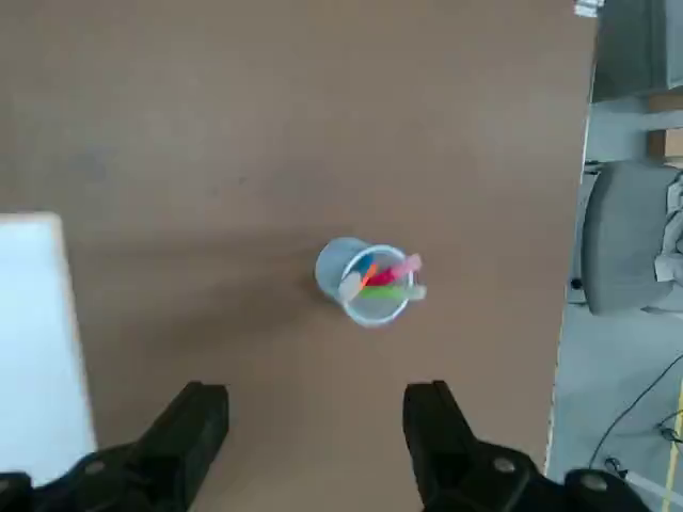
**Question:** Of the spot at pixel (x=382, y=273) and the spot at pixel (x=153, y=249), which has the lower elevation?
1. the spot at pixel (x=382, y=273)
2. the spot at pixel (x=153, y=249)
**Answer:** 2.

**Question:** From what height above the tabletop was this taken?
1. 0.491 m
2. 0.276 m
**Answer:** 1.

